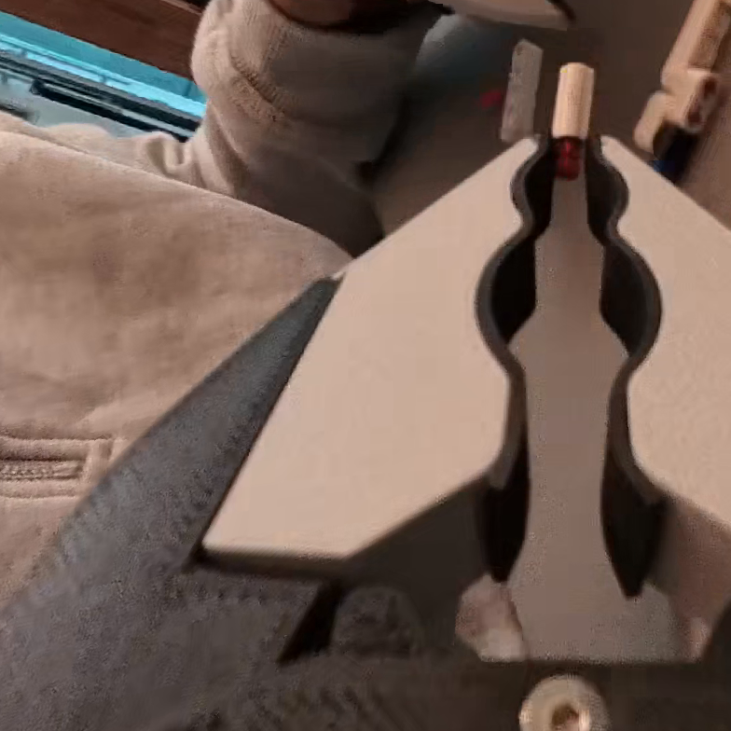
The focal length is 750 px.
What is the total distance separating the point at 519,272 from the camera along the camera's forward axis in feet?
0.331

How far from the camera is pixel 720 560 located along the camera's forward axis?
66 mm

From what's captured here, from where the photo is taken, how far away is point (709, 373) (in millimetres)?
77

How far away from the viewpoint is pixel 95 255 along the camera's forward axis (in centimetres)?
31.7

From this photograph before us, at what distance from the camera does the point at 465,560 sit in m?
0.077

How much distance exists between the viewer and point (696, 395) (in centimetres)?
7.5

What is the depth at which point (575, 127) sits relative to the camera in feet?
0.437

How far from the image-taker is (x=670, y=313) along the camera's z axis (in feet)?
0.278
